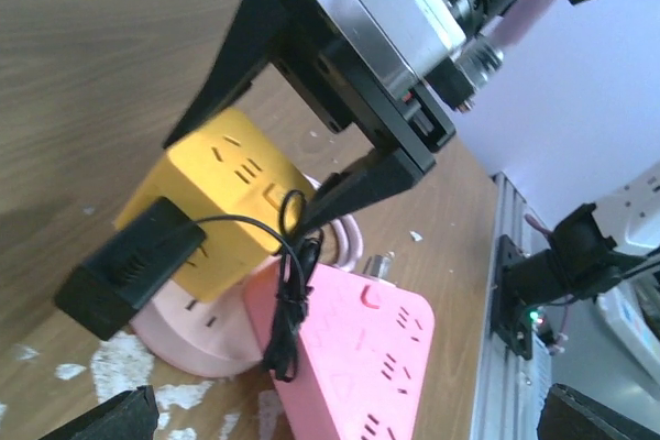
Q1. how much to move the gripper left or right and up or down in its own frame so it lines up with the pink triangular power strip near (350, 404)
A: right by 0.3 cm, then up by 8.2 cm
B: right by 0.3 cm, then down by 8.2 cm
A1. B: right by 0.3 cm, then down by 8.2 cm

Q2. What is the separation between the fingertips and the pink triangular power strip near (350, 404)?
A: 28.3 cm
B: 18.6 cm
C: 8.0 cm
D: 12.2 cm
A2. D: 12.2 cm

